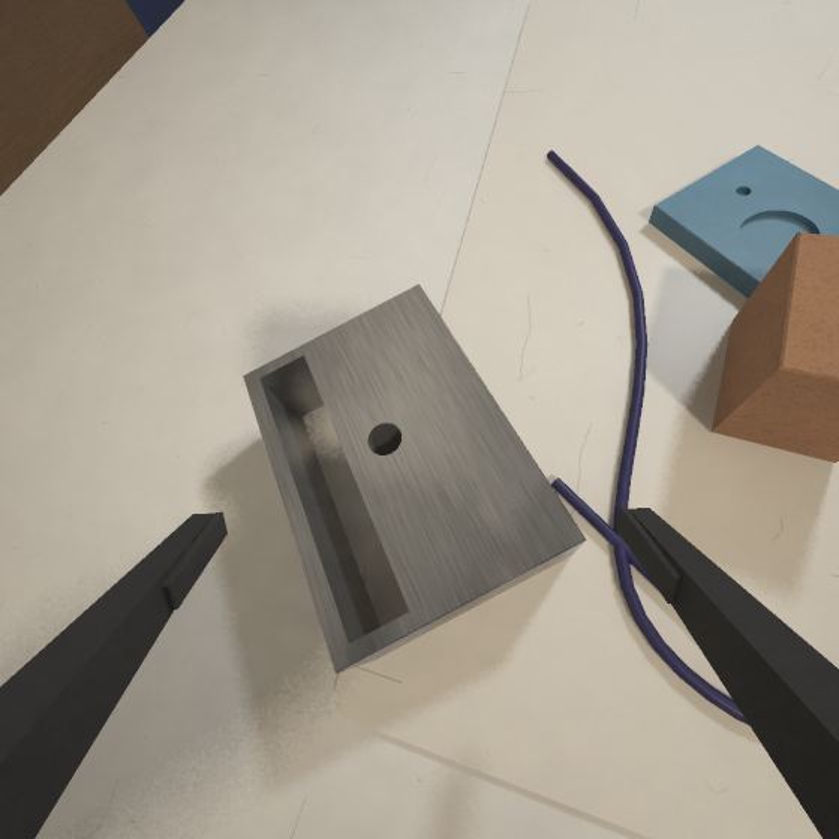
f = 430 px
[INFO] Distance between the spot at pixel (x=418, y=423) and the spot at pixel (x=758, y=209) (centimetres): 21.8 cm
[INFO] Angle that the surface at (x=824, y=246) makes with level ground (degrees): 0 deg
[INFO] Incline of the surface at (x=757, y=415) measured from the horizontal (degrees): 90 deg
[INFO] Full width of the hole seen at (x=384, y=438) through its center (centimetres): 1.5 cm
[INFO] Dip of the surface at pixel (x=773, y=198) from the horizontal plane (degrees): 0 deg
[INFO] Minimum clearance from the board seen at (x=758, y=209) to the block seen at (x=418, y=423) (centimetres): 14.3 cm
